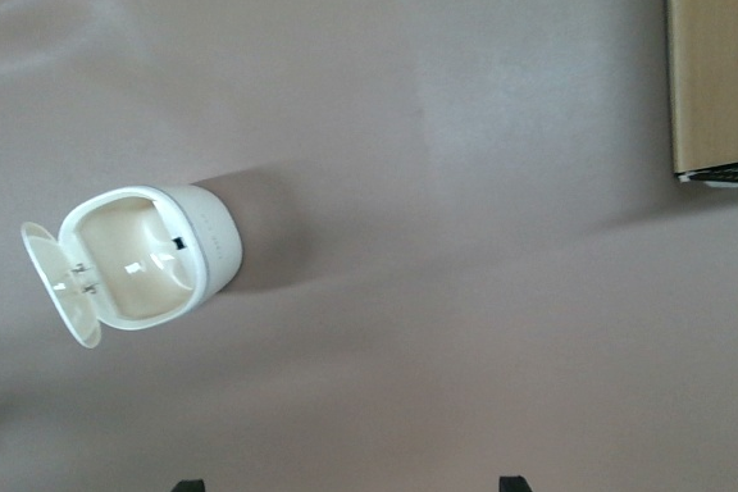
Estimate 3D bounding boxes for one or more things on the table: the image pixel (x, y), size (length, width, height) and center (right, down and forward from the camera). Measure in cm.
- white plastic container: [135, 258], [12.8, 12.1, 19.6], [-21.2, 0.7, 50.7] cm

